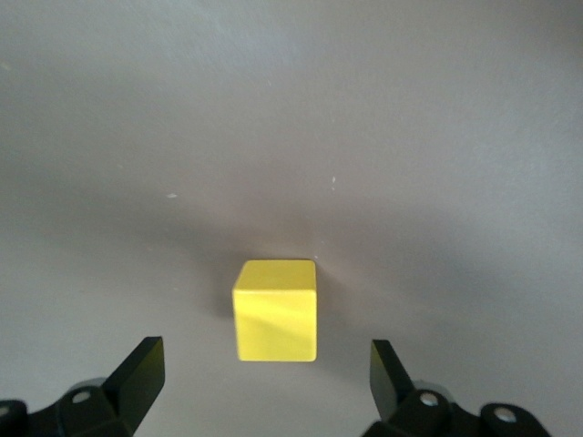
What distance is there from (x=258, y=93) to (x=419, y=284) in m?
0.173

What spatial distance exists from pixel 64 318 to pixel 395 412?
0.275m

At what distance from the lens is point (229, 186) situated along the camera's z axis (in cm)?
24.1

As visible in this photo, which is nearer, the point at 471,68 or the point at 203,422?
the point at 471,68

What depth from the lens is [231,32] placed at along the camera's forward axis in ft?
0.702

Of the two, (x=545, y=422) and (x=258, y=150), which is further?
(x=545, y=422)

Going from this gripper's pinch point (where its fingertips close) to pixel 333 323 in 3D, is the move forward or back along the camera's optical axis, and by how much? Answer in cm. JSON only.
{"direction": "forward", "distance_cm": 10.3}

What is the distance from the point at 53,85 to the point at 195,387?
0.246m

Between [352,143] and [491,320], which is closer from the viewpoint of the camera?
[352,143]

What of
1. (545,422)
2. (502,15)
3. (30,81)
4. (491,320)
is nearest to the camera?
(502,15)

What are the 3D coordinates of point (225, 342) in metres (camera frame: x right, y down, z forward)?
(-0.054, 0.096, 0.276)

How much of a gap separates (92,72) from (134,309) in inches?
6.73

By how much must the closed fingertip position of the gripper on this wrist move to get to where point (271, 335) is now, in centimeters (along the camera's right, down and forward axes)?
(-0.3, 1.2, 5.4)

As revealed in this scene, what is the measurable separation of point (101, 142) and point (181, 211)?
0.070 meters

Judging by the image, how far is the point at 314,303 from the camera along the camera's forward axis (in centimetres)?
21.1

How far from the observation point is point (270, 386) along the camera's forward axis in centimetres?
28.6

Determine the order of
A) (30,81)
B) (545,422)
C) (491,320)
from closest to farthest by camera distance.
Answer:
(30,81), (491,320), (545,422)

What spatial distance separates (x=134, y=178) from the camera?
9.53 inches

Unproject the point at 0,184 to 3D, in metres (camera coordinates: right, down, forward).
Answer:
(-0.208, -0.025, 0.247)

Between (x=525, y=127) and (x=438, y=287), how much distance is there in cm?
12.0

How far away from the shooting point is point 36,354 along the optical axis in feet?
0.940

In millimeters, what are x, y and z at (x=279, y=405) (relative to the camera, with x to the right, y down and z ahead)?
(-12, 154, 290)

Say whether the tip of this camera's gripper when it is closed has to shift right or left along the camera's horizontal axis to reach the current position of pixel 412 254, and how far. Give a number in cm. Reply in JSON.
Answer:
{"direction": "right", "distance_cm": 9.4}

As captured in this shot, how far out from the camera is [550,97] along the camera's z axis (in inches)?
8.51

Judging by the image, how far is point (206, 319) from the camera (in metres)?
0.271

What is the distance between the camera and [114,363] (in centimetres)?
28.6

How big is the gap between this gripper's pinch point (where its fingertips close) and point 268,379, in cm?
13.9
